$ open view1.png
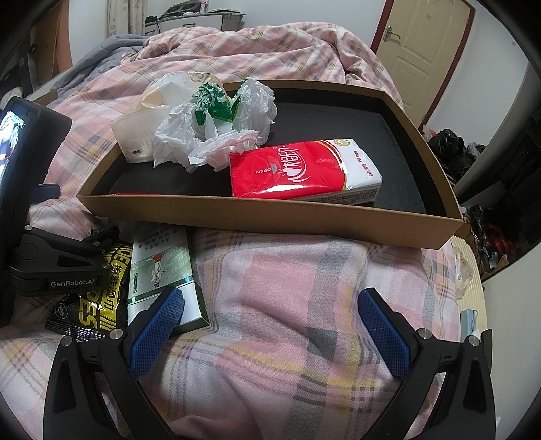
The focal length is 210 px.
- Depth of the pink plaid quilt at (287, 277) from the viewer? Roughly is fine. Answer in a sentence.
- From the viewpoint of this photo, the pink plaid quilt at (287, 277) is 3 in away.
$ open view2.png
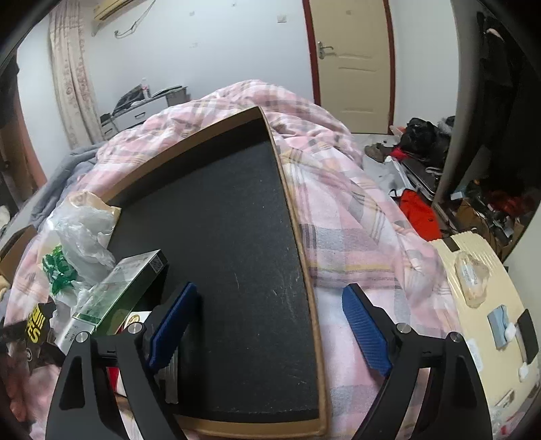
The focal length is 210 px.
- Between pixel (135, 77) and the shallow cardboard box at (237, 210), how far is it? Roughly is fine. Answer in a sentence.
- The 3D distance between the shallow cardboard box at (237, 210) and pixel (135, 77) comes to 88 in.
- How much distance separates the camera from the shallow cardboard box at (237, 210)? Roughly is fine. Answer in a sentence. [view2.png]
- The shallow cardboard box at (237, 210) appears at a camera distance of 6 in.
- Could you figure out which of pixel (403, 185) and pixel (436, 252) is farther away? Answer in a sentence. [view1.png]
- Of pixel (403, 185) and pixel (436, 252), the camera is farther from pixel (436, 252).
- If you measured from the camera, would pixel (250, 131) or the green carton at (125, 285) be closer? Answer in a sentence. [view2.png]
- Between pixel (250, 131) and the green carton at (125, 285), the lens is nearest to the green carton at (125, 285).
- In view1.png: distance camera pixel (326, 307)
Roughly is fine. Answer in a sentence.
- The distance from the camera to pixel (326, 307) comes out to 3 in.
